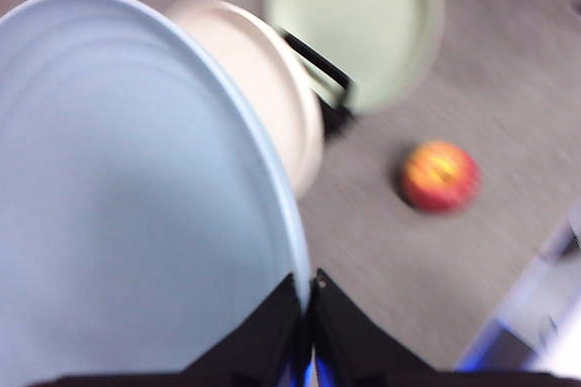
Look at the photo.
Which is the far one, the apple or the blue plate?

The apple.

will need to grip the apple, how wide is it
(in inches) Round it.

3 in.

